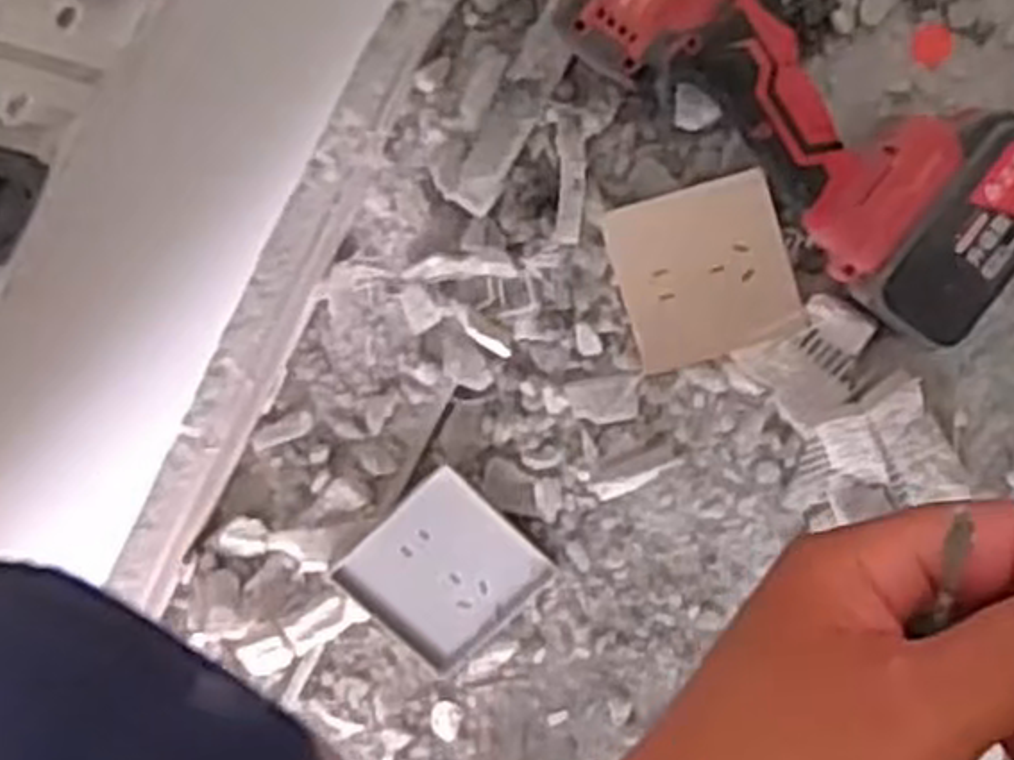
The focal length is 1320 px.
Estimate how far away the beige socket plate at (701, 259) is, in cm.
66.9
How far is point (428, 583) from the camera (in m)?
0.687
